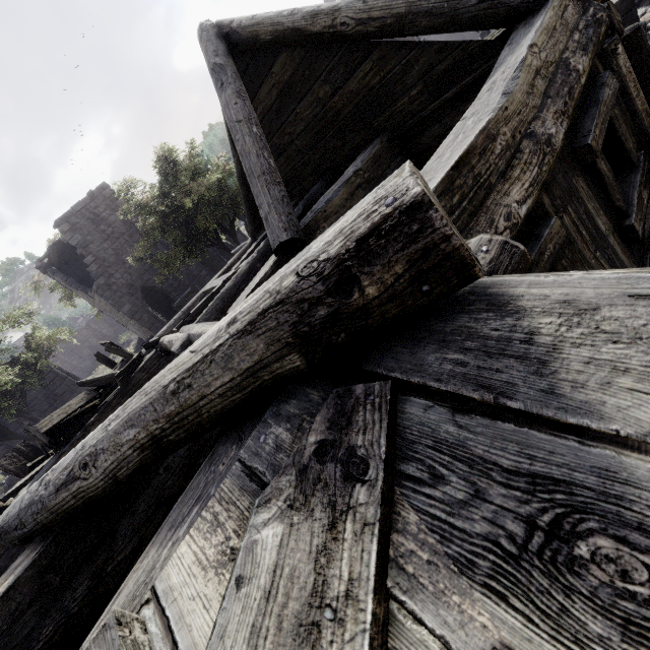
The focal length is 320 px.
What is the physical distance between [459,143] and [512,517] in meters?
2.58

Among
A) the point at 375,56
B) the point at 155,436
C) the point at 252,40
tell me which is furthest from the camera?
the point at 252,40

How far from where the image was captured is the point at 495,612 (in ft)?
2.04

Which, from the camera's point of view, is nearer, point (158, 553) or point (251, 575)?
point (251, 575)

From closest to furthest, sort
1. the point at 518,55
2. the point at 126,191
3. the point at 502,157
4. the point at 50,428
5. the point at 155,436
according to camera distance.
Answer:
the point at 155,436 → the point at 502,157 → the point at 518,55 → the point at 50,428 → the point at 126,191

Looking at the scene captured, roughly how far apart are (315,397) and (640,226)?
4.52m

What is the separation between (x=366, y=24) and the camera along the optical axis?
435 centimetres

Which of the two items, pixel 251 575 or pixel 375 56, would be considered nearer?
pixel 251 575

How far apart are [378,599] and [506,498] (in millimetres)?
360

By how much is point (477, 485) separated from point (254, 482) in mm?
778

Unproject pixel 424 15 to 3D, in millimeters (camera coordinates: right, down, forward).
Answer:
(1206, -3767, 3959)

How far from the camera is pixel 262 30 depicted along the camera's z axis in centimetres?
517

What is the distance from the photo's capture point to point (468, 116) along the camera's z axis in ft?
9.27

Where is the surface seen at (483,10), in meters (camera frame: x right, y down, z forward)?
(1.78, -3.52, 3.64)

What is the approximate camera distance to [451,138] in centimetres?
269

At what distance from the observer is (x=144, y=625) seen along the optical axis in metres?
1.05

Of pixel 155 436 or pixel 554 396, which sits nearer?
pixel 554 396

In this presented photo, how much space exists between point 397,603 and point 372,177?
211 inches

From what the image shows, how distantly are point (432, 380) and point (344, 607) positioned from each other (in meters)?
0.61

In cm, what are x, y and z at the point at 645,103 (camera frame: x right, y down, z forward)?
(404, -280, 409)

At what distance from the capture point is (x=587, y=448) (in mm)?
710

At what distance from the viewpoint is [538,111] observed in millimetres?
2859

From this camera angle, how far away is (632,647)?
512 millimetres
